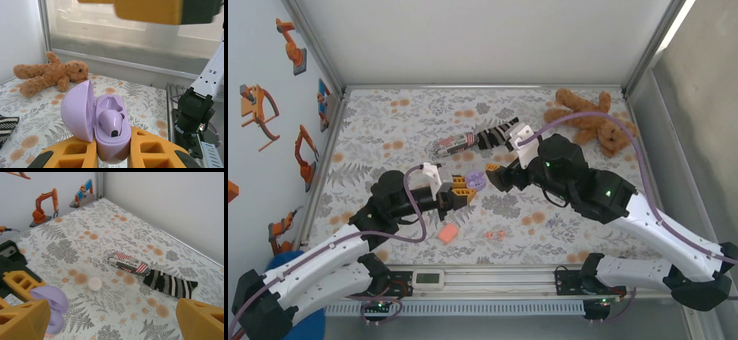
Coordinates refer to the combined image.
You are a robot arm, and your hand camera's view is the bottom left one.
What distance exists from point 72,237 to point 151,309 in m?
0.434

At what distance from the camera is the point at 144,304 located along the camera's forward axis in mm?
448

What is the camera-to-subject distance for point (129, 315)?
16.60 inches

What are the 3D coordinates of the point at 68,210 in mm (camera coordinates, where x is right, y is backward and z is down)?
(-262, -827, -269)

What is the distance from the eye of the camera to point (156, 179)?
627mm

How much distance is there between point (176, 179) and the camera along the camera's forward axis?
56.6 centimetres

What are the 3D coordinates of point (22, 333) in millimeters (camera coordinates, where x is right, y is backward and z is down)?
(-45, -68, 38)

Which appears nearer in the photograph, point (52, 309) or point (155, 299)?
point (52, 309)

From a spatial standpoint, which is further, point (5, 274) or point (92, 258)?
point (92, 258)

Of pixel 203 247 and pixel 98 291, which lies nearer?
pixel 98 291

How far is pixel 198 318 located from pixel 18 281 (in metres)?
0.182

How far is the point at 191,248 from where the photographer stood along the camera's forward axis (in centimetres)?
62.1

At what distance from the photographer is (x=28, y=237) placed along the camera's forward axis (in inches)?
23.91

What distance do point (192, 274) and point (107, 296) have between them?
0.340 m

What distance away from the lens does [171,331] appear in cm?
40.0

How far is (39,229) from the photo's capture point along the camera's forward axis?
0.643 metres

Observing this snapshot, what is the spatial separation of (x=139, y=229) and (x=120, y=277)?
0.976ft

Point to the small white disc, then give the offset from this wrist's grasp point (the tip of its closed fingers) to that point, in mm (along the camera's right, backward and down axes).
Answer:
[94,283], offset (-60, -368, 60)
